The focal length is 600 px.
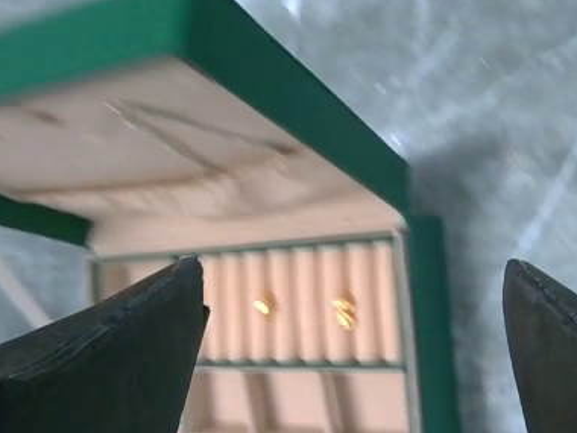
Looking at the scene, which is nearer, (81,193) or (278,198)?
(278,198)

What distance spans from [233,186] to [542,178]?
0.555 feet

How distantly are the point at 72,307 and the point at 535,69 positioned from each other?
399mm

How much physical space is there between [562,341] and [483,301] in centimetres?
24.8

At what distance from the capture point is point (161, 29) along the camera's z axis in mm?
169

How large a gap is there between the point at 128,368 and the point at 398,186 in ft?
0.681

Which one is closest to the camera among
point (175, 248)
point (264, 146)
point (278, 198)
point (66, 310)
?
point (264, 146)

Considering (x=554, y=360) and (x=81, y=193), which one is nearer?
(x=554, y=360)

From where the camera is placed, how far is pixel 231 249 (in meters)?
0.359

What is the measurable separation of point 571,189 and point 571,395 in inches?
9.71

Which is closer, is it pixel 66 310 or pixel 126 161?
pixel 126 161

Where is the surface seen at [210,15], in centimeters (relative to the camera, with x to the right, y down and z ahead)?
(-2.2, -5.8, 17.6)

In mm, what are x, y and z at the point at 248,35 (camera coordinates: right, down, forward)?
(-12, -57, 190)

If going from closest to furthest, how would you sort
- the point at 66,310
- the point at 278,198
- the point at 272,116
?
the point at 272,116
the point at 278,198
the point at 66,310

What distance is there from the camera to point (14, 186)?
0.348 m

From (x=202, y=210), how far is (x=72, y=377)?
0.811 feet

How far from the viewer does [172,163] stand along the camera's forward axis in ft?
0.952

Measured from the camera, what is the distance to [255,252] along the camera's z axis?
34.9 centimetres

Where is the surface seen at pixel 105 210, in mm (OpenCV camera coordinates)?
(-108, -4, 374)

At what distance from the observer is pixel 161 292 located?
12.5 centimetres

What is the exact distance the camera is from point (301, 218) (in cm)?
32.8

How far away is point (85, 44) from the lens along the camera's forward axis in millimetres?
182

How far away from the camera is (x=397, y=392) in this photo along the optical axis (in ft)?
1.035
